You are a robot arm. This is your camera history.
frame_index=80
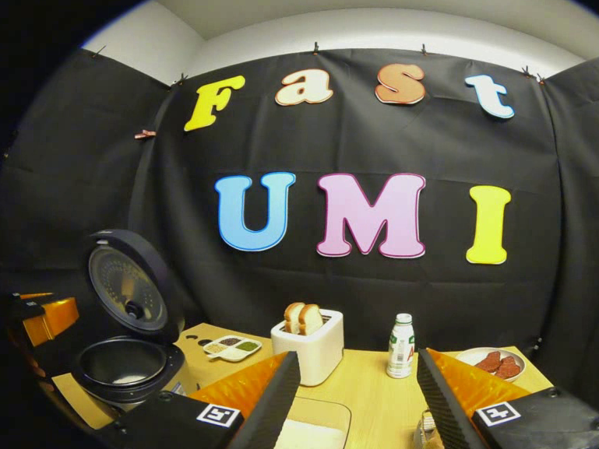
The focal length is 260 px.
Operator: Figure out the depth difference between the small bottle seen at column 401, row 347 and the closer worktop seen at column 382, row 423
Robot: 16.0 centimetres
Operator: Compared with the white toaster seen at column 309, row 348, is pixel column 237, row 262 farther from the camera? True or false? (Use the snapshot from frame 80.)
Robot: True
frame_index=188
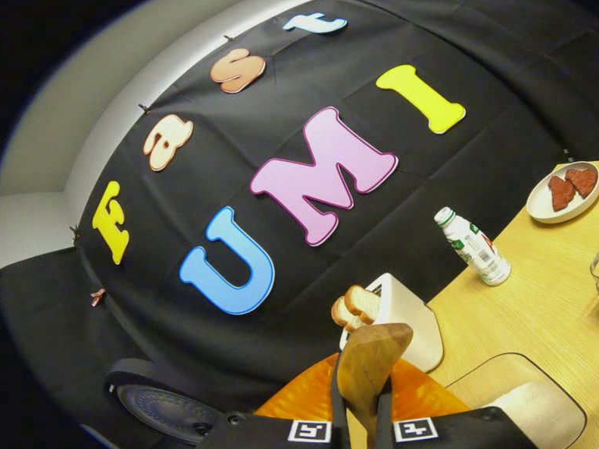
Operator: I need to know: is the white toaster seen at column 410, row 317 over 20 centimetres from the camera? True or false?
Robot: True
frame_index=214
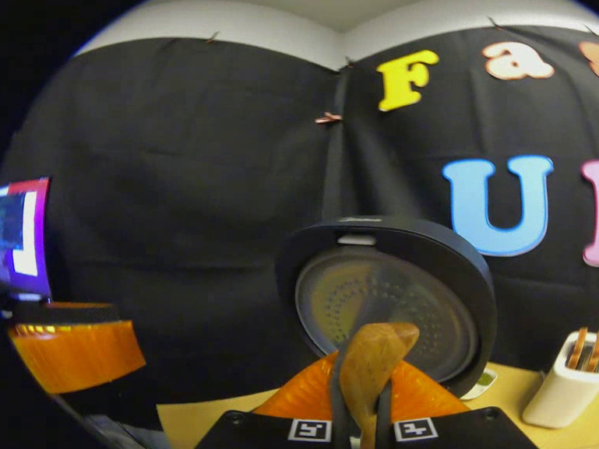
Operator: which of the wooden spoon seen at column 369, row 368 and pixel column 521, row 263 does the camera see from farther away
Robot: Pixel column 521, row 263
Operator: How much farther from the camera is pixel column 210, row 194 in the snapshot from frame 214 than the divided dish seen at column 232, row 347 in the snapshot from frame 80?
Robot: 32.1 centimetres
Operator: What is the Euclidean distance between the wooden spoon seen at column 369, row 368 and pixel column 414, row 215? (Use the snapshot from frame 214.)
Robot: 72.3 centimetres
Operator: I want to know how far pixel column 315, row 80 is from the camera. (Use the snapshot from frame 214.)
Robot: 107.5 centimetres
